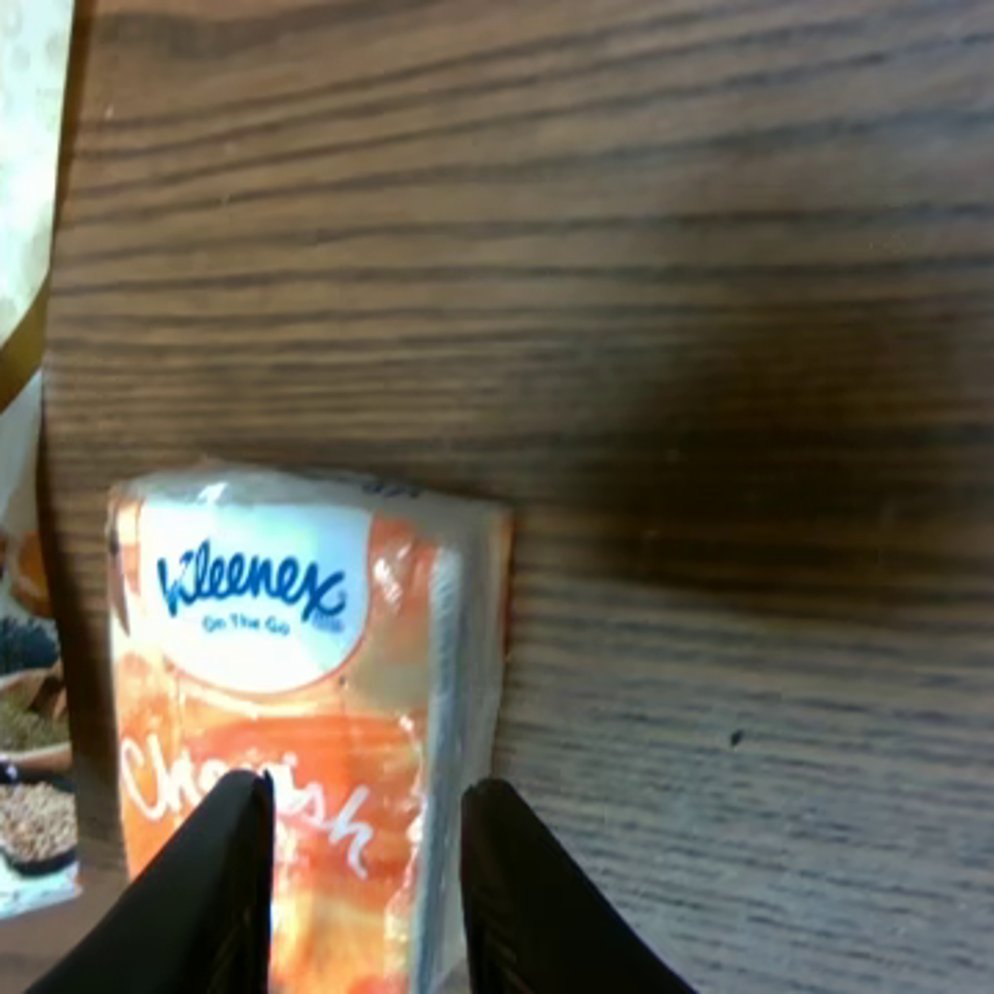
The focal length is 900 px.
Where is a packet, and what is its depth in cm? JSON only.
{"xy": [307, 589], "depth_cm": 11.1}
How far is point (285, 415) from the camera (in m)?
0.139
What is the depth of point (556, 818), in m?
0.133
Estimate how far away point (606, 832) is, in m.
0.130
